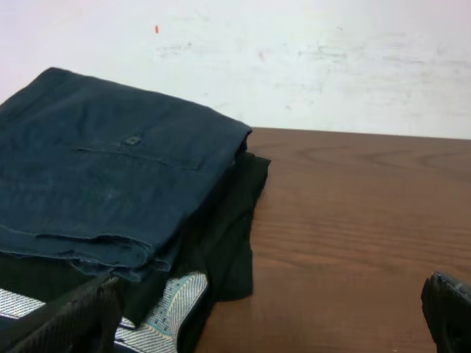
The fingertips would draw even with the dark-blue garment near (94, 160) after a forward move of 17.8 cm.
To reach the dark-blue garment near (94, 160), the hand has to go left.
